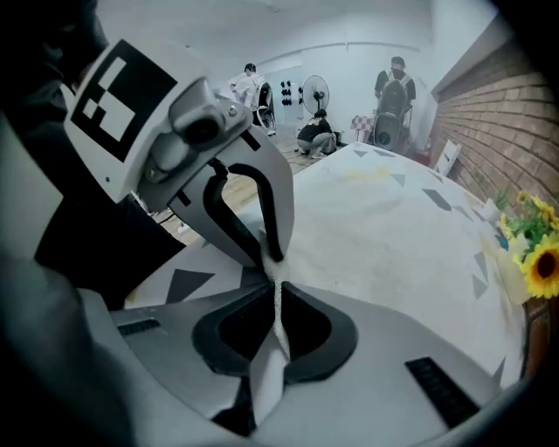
| depth at the spot at (260,228) | 171 millimetres |
| distance from the spot at (296,197) to the spot at (327,104) | 2986 millimetres |
| the spot at (364,207) camera distance | 183 millimetres |
